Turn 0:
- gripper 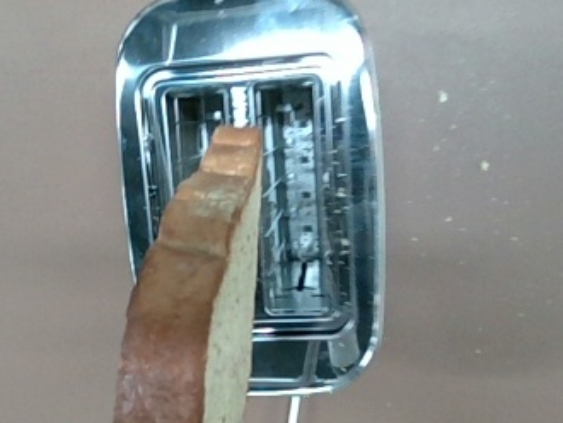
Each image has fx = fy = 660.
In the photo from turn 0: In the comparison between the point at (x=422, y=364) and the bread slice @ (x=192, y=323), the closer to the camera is the bread slice @ (x=192, y=323).
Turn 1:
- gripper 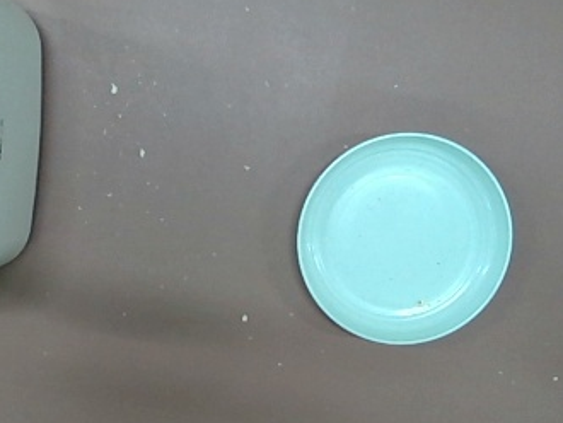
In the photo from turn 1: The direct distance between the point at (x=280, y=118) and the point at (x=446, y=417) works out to 13.3 inches.
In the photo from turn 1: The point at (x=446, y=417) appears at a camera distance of 26.3 inches.
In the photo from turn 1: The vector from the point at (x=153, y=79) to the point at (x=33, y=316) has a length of 10.2 inches.
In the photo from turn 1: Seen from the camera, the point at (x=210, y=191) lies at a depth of 24.8 inches.
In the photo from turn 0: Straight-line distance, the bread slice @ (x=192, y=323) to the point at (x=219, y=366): 0.6 inches.
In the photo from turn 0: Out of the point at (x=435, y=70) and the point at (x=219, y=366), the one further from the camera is the point at (x=435, y=70).
